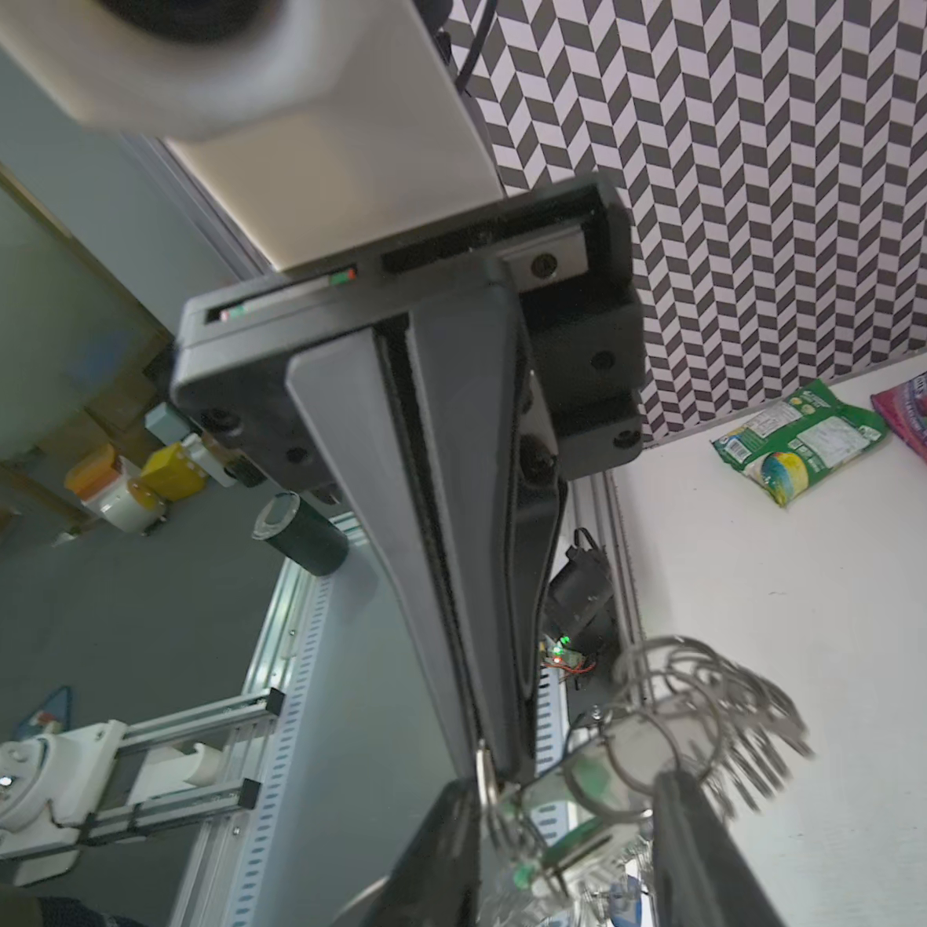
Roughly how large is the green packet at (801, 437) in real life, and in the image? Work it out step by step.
Real size ≈ 15.0 cm
Edges: (745, 476), (849, 405)
Size in pixels = √((849 - 745)² + (476 - 405)²) = 126 px
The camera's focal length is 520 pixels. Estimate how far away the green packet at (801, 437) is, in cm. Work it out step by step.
Depth = focal length × real size / size in pixels = 520 × 15.0 / 126 = 61.9 cm
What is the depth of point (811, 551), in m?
0.572
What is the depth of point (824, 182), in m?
0.542
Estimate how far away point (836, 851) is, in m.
0.419
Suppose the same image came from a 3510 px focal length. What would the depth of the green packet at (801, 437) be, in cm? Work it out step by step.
Depth = focal length × real size / size in pixels = 3510 × 15.0 / 126 = 417.9 cm
